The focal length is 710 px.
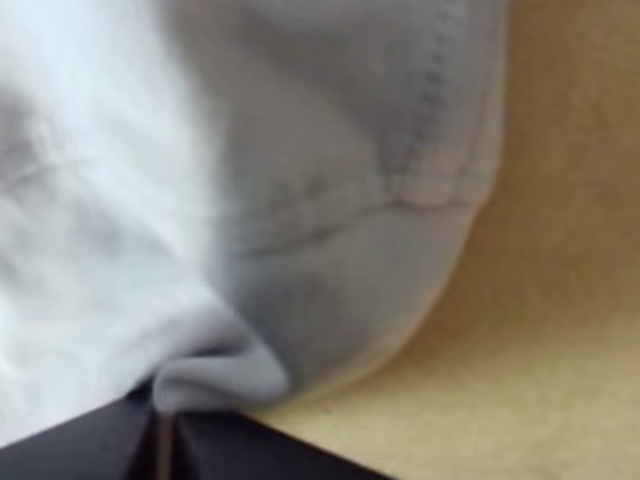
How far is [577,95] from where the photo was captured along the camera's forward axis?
8.6 cm

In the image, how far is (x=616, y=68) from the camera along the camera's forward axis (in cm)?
8.4

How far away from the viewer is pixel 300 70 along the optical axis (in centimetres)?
8.4

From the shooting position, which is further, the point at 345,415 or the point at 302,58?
the point at 345,415

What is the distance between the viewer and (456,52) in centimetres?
8.1

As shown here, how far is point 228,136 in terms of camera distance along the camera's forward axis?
85 mm

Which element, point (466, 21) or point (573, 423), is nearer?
point (466, 21)

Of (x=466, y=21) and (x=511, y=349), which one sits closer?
(x=466, y=21)

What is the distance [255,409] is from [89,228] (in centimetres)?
3.5

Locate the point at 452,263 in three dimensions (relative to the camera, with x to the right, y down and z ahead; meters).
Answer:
(0.018, 0.003, 0.094)

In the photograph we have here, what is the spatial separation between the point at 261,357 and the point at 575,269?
0.150 ft

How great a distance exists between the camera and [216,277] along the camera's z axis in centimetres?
9.3

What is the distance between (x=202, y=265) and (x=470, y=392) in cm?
4.6

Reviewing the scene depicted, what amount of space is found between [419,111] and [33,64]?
51 mm

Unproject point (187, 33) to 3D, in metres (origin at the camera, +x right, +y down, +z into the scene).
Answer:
(-0.015, -0.025, 0.080)

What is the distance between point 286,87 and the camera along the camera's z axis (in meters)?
0.084

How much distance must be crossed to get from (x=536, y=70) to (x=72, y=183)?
6.5 cm

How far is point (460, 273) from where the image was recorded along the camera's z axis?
97mm

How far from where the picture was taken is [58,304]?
0.103m

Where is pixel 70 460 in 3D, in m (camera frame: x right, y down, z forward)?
(-0.025, 0.023, 0.067)

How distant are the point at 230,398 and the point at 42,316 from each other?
0.110ft
